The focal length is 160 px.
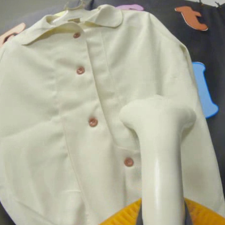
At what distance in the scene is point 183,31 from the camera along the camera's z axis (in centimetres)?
75.3

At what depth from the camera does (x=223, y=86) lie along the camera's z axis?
63.8 cm

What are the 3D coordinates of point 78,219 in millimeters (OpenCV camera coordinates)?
(-71, 181, 196)

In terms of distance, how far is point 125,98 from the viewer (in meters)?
0.265

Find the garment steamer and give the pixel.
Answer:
[160, 170]

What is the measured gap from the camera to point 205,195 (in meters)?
0.192

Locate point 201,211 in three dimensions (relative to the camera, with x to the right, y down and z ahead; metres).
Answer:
(0.063, 0.088, 0.087)

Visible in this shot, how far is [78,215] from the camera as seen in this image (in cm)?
19.9

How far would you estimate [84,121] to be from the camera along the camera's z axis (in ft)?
0.819

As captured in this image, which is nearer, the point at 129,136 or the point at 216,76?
the point at 129,136

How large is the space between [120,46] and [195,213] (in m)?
0.327

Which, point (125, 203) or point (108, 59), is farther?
point (108, 59)

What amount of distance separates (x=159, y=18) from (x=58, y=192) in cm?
99.6

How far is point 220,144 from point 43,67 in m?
0.712

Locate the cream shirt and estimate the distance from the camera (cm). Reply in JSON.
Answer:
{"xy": [83, 121], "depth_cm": 24.9}

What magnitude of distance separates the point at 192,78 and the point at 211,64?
0.585 meters

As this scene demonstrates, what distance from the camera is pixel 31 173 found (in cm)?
21.6

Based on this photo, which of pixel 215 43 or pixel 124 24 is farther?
pixel 215 43

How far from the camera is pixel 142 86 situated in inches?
10.80
